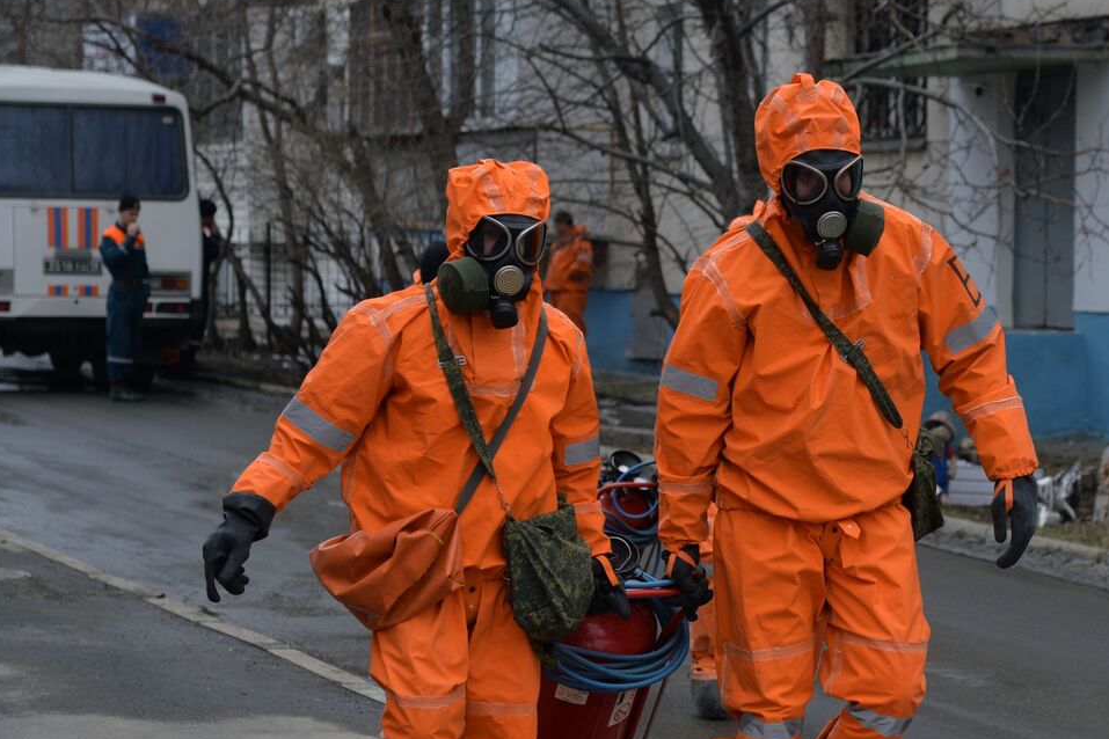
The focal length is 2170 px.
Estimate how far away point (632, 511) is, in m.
7.457
